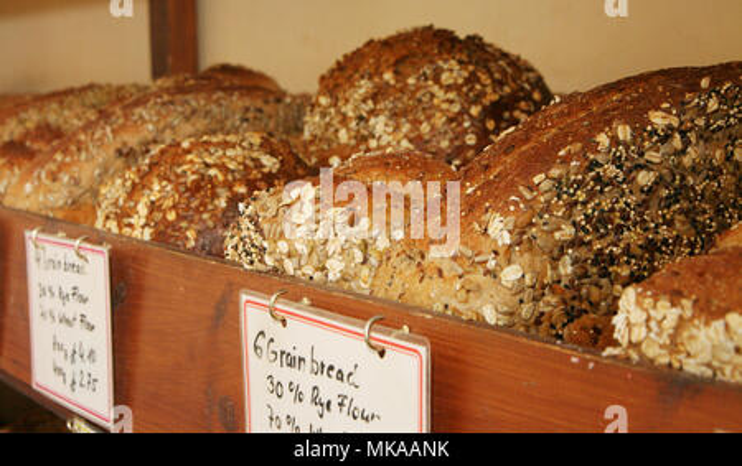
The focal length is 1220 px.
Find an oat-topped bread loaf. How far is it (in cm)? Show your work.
Location: (419, 96)
Edges: (307, 112), (541, 79)
Size in the image = √((541 − 307)² + (112 − 79)²) = 236 px
True size ≈ 16.5 cm
Depth = focal length × true size ÷ size in the image = 1220 × 16.5 ÷ 236 = 85.3 cm
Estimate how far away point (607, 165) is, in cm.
65.0
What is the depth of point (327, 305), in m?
0.67
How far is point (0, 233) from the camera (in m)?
0.97
